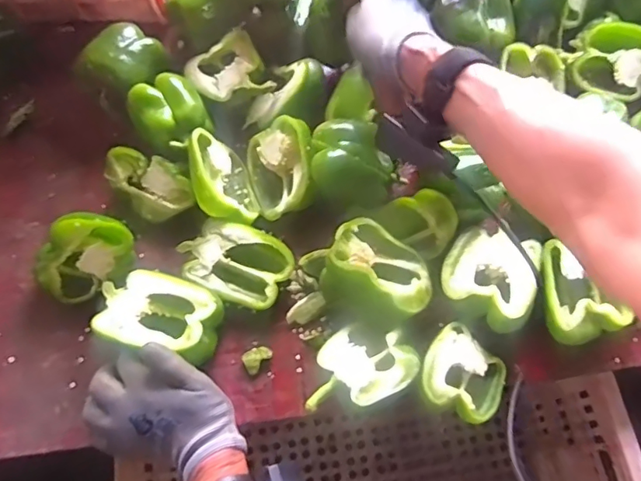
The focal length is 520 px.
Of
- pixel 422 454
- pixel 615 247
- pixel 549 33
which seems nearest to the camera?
pixel 615 247

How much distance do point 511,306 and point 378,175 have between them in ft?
0.595

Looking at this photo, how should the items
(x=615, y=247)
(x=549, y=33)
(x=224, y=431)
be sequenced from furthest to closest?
(x=549, y=33), (x=224, y=431), (x=615, y=247)

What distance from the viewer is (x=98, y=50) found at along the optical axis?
614mm

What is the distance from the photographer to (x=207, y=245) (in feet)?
1.782

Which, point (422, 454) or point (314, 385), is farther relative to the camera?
point (422, 454)

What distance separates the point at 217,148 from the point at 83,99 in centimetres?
27.4

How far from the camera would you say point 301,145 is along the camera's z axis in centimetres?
55.8

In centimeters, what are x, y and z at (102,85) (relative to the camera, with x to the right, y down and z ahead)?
(-24.6, -17.5, 62.4)

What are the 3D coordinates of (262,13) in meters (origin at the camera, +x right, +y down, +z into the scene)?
(-0.072, -0.288, 0.688)

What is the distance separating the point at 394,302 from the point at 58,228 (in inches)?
12.96

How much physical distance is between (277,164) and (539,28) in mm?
356

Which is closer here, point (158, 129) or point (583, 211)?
point (583, 211)

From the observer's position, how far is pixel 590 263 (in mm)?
320

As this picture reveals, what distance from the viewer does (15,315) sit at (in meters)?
0.565

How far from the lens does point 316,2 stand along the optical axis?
0.619 meters

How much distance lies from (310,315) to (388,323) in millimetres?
90

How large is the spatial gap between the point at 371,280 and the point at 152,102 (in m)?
0.302

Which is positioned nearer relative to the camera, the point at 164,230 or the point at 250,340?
the point at 250,340

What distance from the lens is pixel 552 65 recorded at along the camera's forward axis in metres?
0.623

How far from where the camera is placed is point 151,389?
1.503 ft

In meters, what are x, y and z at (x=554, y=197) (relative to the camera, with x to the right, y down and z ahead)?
(0.156, -0.028, 0.340)

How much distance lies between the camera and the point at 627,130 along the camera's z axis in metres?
0.318
